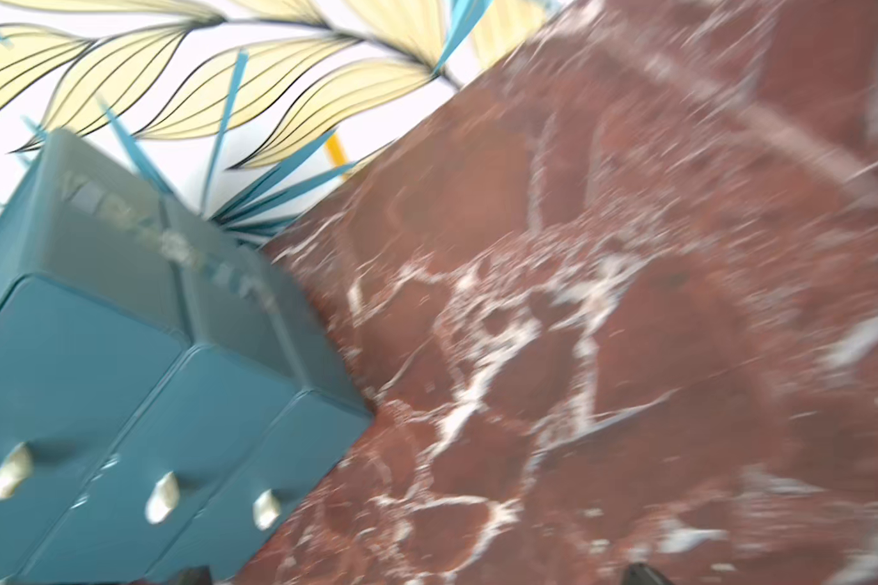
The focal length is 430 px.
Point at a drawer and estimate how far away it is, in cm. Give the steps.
Position in the image: (208, 417)
Opposite edges: (79, 580), (252, 362)
Size in pixels = √((252 − 79)² + (580 − 362)²) = 278 px
Actual size ≈ 17.1 cm
Distance = focal length × actual size / size in pixels = 430 × 17.1 / 278 = 26.4 cm
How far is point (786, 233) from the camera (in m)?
0.222
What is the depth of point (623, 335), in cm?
25.2
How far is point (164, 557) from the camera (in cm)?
30.1
